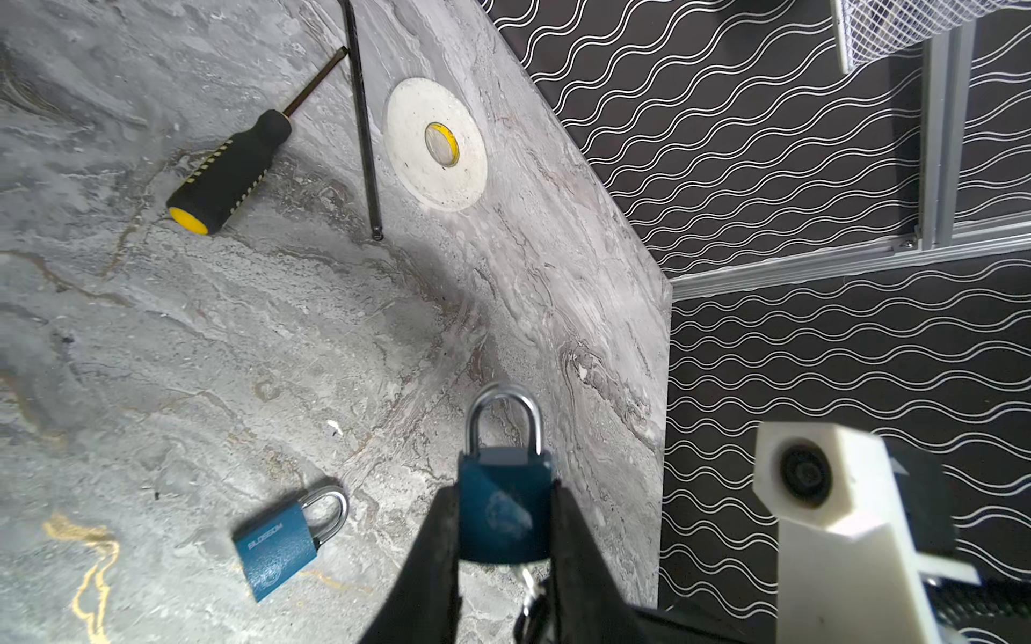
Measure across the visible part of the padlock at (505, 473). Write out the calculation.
Real span ≈ 2.3 cm
Edge pixels: (458, 471), (552, 475)
Apparent span = √((552 - 458)² + (475 - 471)²) = 94 px
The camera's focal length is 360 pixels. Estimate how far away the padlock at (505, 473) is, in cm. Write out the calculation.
Depth = focal length · real span / apparent span = 360 · 2.3 / 94 = 8.8 cm
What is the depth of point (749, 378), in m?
0.671
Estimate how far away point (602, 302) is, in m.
0.565
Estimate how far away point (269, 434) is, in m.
0.228
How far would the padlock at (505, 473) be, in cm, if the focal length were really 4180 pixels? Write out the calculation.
Depth = focal length · real span / apparent span = 4180 · 2.3 / 94 = 102.3 cm
